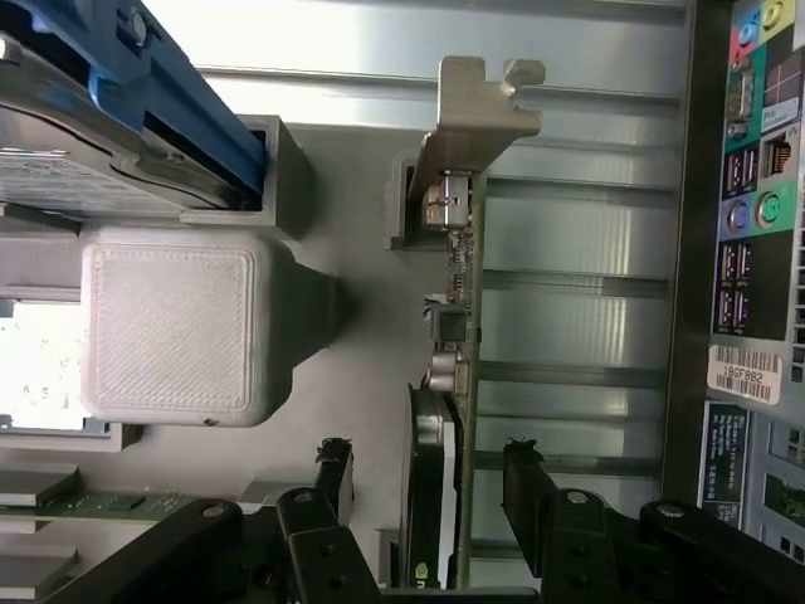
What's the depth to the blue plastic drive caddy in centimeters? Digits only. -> 8.6
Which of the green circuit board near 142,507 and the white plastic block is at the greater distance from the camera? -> green circuit board
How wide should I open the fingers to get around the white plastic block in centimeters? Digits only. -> 2.7
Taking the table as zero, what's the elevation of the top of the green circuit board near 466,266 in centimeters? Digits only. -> 8.1
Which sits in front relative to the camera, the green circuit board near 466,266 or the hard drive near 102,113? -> hard drive
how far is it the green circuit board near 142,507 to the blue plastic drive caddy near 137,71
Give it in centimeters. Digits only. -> 16.9
